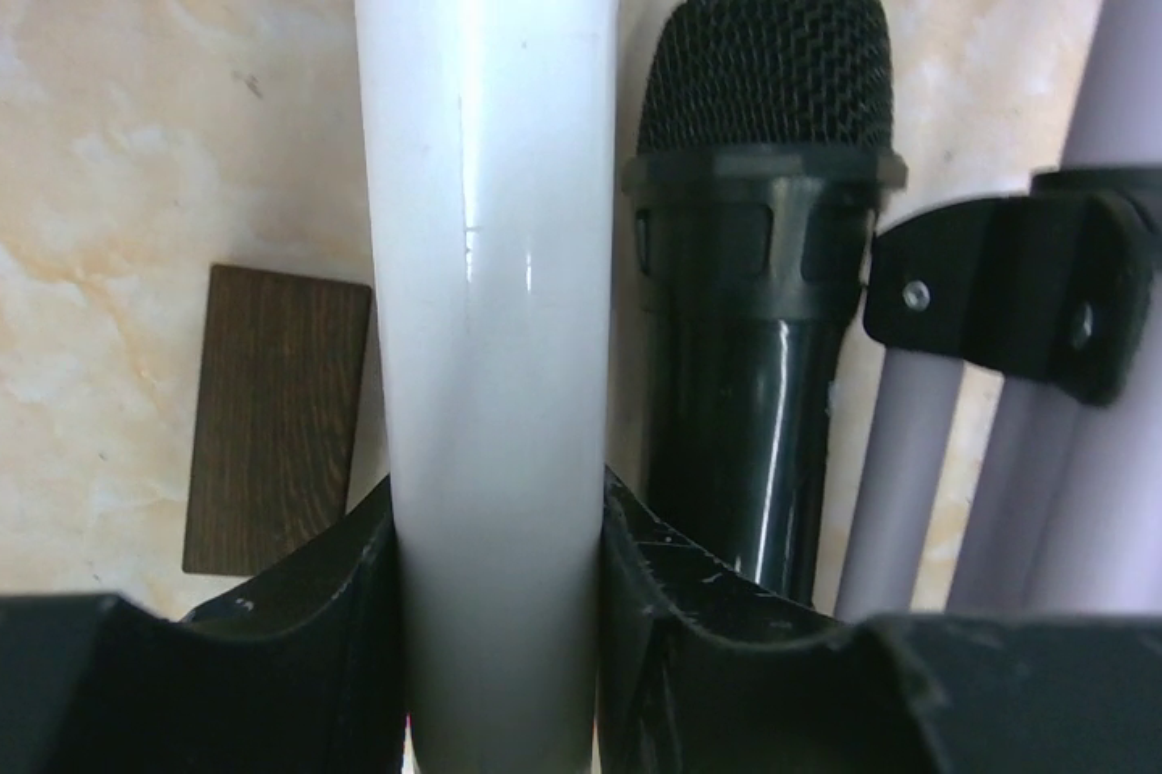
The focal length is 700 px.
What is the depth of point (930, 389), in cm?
12.0
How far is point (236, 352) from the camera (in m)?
0.129
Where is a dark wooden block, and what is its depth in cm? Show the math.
Location: (284, 334)
Edges: (197, 418), (354, 433)
Size in the image = √((354 - 197)² + (433 - 418)²) = 158 px
Real size ≈ 2.9 cm
Depth = focal length × real size / size in the image = 700 × 2.9 / 158 = 12.8 cm
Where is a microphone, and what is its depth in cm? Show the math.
Location: (765, 170)
Edges: (639, 257), (856, 306)
Size in the image = √((856 - 639)² + (306 - 257)²) = 222 px
Real size ≈ 3.8 cm
Depth = focal length × real size / size in the image = 700 × 3.8 / 222 = 12.0 cm
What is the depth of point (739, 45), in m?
0.117
